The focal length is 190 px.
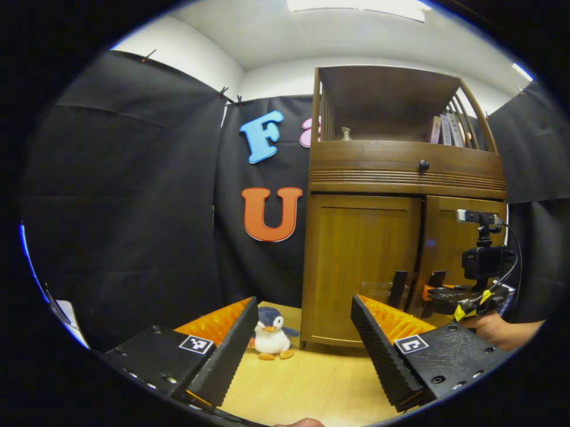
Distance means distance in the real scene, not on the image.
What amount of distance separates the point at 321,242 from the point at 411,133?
2.397 ft

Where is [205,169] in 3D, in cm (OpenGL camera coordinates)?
(-37.4, 22.8, -81.2)

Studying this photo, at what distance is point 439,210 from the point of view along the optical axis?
31.9 cm

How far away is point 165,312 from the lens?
0.58 metres

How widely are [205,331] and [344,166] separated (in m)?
0.42

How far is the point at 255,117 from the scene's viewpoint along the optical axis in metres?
0.97

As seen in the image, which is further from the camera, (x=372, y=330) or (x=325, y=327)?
(x=325, y=327)

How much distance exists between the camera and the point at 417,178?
0.34 m

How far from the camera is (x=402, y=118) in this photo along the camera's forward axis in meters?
0.66

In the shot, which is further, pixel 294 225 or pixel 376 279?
pixel 294 225

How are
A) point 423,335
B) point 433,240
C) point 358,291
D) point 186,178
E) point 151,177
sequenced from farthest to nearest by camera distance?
1. point 186,178
2. point 151,177
3. point 358,291
4. point 433,240
5. point 423,335

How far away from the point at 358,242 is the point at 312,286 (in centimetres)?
17.0

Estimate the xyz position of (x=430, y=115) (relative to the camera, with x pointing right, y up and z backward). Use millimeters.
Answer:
(653, 533, -578)

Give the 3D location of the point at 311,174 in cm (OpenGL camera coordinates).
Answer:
(6.0, 10.5, -42.9)

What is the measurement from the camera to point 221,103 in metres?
0.86

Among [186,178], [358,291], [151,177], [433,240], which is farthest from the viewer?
[186,178]

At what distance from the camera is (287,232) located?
2.874 feet

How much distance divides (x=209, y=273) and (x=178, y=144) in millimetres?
675

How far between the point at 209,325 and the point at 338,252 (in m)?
0.36

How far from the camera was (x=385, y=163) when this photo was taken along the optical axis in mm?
368

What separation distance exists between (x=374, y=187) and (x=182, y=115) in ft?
2.84

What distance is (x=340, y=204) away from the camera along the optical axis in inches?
15.97

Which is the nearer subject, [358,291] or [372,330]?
[372,330]
